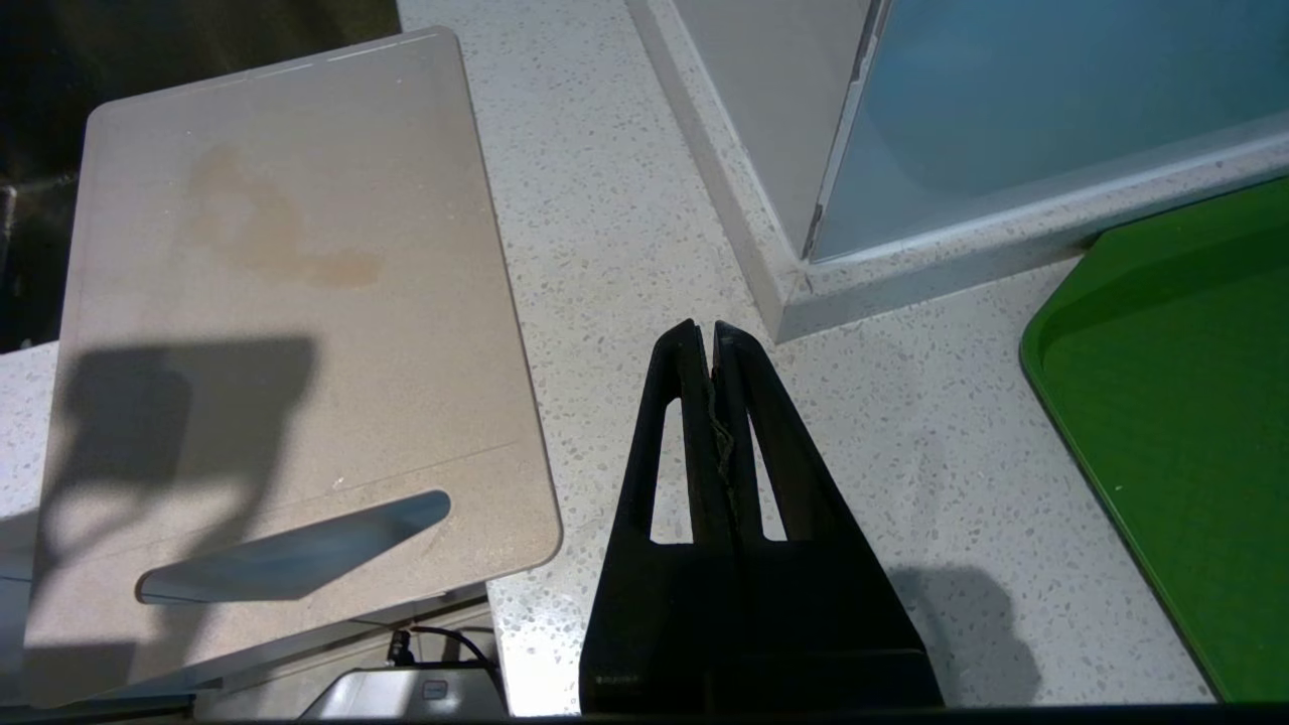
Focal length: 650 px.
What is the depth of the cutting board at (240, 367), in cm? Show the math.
Real size ≈ 27.3 cm
Edges: (52, 408), (514, 309)
Size in the image = √((514 − 52)² + (408 − 309)²) = 472 px
Distance from the camera = focal length × real size / size in the image = 650 × 27.3 / 472 = 37.6 cm
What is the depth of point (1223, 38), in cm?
26.6
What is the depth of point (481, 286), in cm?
39.5
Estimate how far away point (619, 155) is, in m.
0.433
